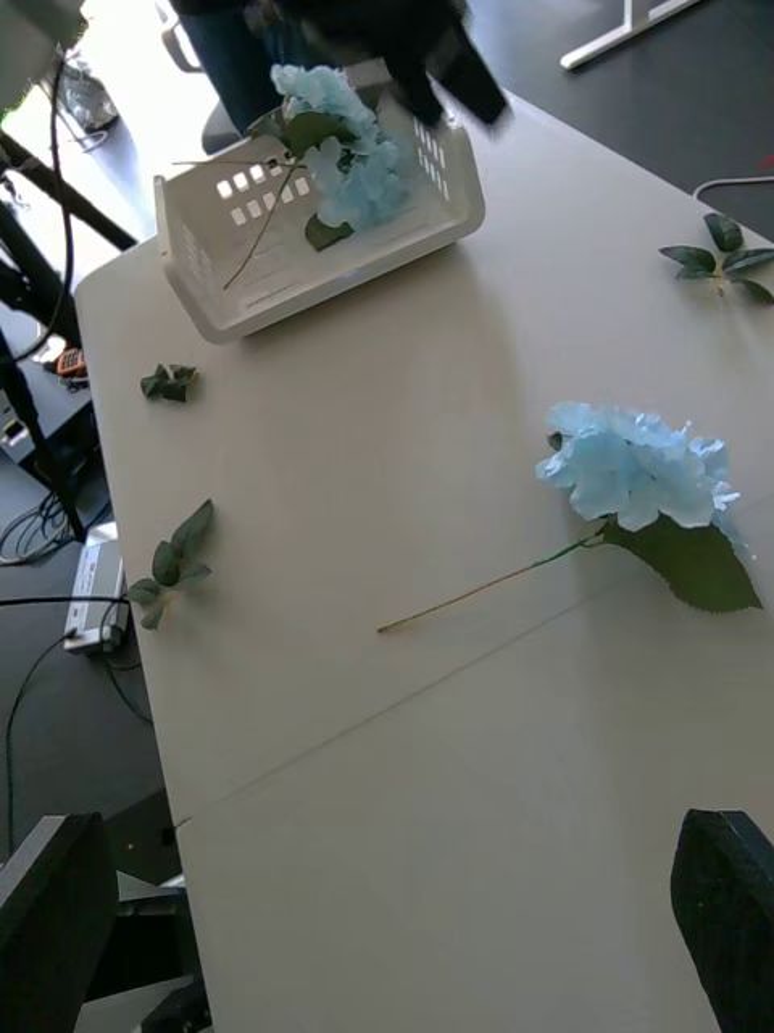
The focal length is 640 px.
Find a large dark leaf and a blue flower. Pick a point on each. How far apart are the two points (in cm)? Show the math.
Large dark leaf: pixel (702, 568), depth ≈ 46.0 cm
Blue flower: pixel (632, 468), depth ≈ 43.5 cm
Gap across the image ≈ 9.4 cm
Depth gap = 46.0 - 43.5 = 2.5 cm
Distance = sqrt(gap across the image^2 + depth gap^2) = sqrt(9.4^2 + 2.5^2) = 9.7 cm
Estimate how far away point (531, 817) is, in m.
0.417
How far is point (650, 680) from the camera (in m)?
0.440
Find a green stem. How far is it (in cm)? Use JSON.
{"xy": [584, 543], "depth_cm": 50.8}
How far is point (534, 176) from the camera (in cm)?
79.8
